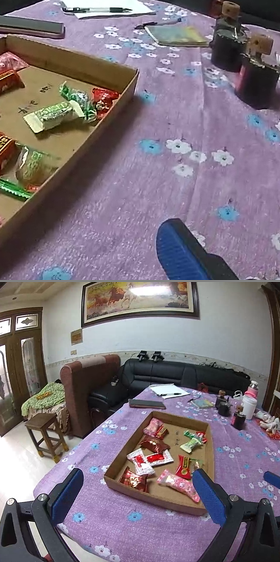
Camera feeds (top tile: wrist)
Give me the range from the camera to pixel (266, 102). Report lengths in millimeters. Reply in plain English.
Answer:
Seen from the camera, pixel (266, 102) lies at a depth of 417 millimeters.
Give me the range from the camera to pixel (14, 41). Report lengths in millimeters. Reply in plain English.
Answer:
Seen from the camera, pixel (14, 41) lies at a depth of 402 millimeters.
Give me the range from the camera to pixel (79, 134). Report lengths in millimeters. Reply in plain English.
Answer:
Seen from the camera, pixel (79, 134) lies at a depth of 314 millimeters.
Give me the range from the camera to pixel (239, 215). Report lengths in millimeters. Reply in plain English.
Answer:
Seen from the camera, pixel (239, 215) lies at a depth of 274 millimeters.
